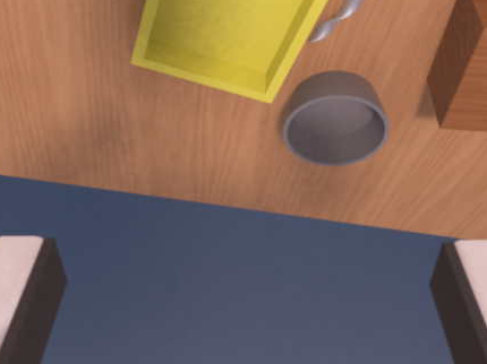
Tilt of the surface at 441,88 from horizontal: 90 degrees
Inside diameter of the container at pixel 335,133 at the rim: 5.2 cm
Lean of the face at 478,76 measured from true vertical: 90 degrees
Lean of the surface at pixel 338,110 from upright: 90 degrees
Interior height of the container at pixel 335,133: 1.9 cm
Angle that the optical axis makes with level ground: 37 degrees
